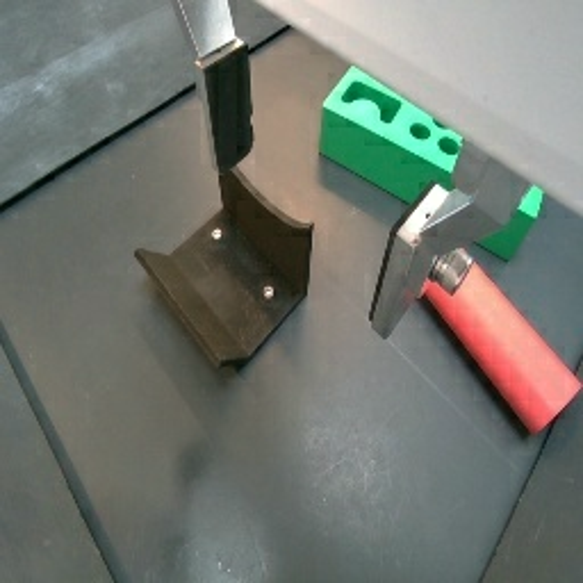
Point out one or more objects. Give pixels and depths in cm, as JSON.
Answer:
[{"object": "fixture", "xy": [231, 274], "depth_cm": 34.6}]

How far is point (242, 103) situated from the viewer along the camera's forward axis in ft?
0.554

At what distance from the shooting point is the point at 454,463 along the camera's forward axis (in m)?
0.278

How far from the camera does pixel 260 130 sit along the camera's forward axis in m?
0.452

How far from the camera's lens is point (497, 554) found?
0.802 ft

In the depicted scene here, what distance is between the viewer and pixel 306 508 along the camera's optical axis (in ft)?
0.864

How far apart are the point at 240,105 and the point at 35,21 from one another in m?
0.381

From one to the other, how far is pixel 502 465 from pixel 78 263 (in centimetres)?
41.0

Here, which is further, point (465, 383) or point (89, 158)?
point (89, 158)

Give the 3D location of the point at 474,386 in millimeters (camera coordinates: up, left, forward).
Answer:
(-62, -165, 306)

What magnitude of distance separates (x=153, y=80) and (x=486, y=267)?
43.0 centimetres

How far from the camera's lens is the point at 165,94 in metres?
0.464

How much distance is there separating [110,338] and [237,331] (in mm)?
118

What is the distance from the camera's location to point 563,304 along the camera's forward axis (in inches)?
13.51

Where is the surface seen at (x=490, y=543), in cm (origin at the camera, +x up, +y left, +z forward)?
(-13.6, -14.9, 25.4)

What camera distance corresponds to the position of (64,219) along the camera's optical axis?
1.264 feet

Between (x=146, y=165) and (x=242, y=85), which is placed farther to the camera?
(x=146, y=165)

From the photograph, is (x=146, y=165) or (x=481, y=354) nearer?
(x=481, y=354)
